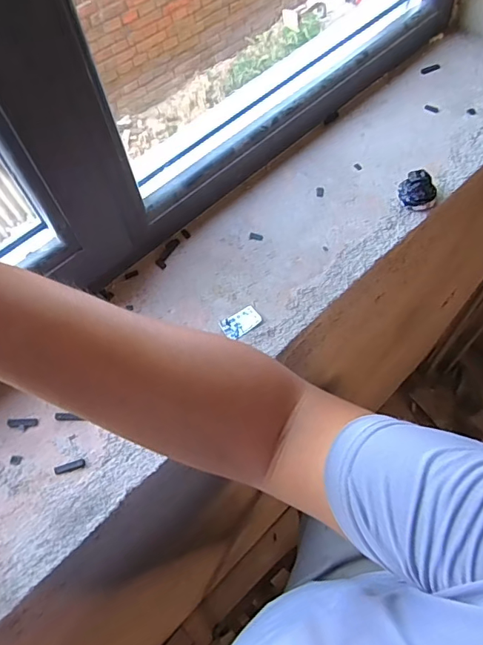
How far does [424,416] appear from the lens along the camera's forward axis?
244.4 centimetres

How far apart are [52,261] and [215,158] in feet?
0.839

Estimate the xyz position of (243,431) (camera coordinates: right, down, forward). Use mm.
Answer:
(1, 77, 329)

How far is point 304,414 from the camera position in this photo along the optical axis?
1.096 feet

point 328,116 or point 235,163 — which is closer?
point 235,163

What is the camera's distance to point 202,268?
63.1cm

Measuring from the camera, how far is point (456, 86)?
766 mm

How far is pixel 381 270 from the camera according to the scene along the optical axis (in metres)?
0.666

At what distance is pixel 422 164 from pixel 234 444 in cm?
56.2

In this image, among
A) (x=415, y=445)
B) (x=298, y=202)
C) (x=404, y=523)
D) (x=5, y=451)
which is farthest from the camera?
(x=298, y=202)

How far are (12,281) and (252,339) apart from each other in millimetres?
339

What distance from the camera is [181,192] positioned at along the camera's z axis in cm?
61.4

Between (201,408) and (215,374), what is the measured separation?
0.025 metres

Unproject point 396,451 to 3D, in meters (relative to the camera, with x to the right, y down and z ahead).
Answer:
(0.094, 0.078, 0.282)

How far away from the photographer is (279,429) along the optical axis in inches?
13.19

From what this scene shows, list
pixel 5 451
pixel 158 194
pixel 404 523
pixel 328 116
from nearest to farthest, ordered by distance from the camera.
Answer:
pixel 404 523
pixel 5 451
pixel 158 194
pixel 328 116

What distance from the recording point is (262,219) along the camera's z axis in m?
0.658

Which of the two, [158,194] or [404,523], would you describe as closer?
[404,523]

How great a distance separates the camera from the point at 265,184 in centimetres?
68.5

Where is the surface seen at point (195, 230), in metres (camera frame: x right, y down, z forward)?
(-0.065, -0.130, 0.659)

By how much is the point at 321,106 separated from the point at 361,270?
0.283 meters

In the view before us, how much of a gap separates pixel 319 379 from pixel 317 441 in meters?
0.546
